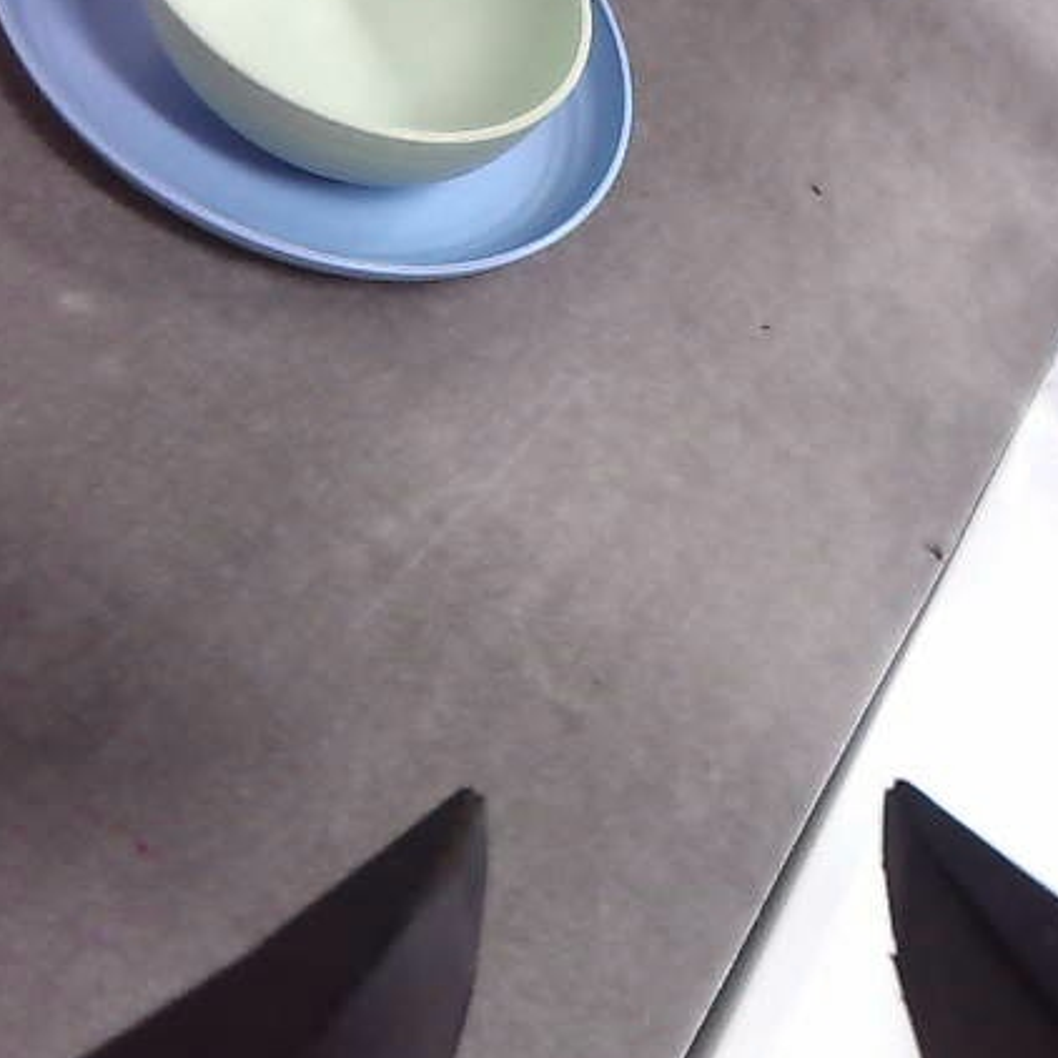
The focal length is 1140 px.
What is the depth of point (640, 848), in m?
0.332
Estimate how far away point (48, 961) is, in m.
0.258
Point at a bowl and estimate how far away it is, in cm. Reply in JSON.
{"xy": [372, 61], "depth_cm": 39.7}
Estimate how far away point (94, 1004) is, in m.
0.259
